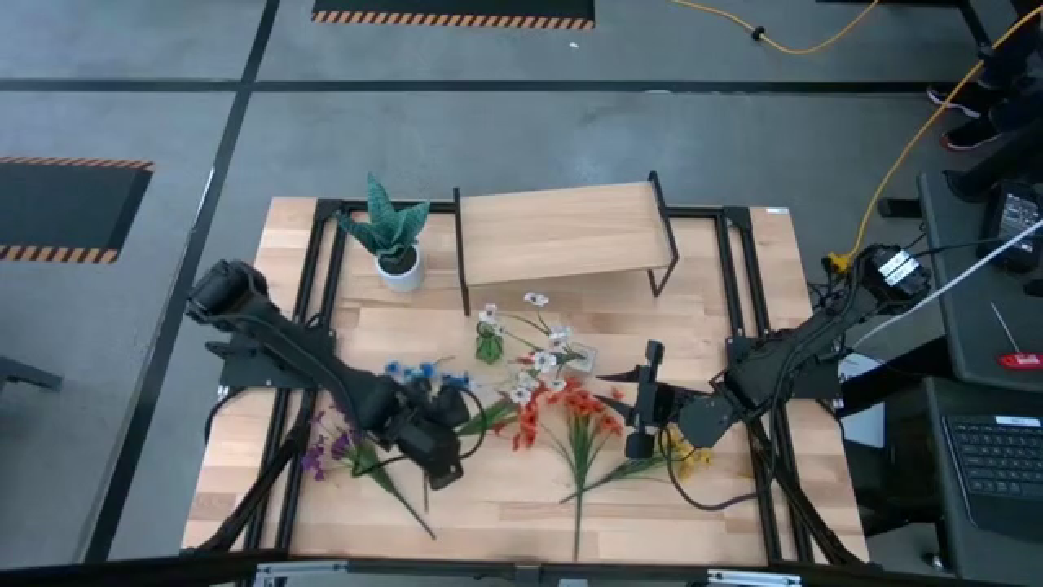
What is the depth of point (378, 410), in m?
0.68
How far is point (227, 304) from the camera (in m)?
0.68
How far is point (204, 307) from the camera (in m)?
0.66
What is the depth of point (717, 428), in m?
0.69
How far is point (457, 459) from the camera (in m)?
0.80
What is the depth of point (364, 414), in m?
0.67
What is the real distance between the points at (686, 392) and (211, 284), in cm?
68.6
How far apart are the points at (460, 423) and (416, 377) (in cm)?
11.9
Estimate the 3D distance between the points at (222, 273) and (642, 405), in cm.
60.3
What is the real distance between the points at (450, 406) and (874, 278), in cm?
63.7
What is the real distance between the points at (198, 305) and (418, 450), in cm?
34.2
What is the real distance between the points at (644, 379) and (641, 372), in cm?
1.1
